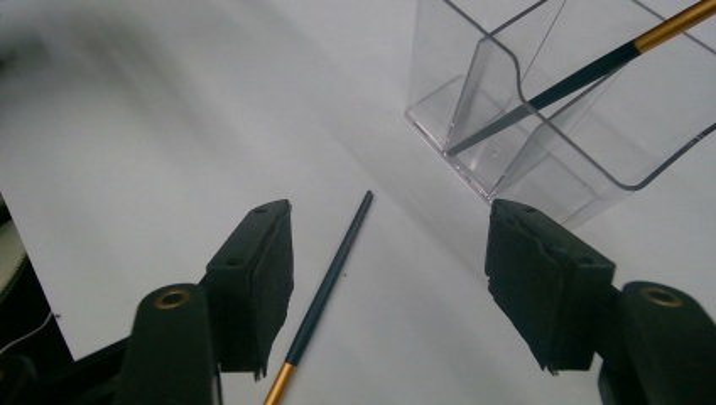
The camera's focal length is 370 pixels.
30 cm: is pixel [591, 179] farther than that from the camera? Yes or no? no
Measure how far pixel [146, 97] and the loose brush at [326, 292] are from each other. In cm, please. 19.9 cm
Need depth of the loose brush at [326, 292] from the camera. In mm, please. 207 mm
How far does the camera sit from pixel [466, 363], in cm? 19.3 cm
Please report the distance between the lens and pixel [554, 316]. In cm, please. 7.2 cm
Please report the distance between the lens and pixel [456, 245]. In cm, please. 21.8 cm
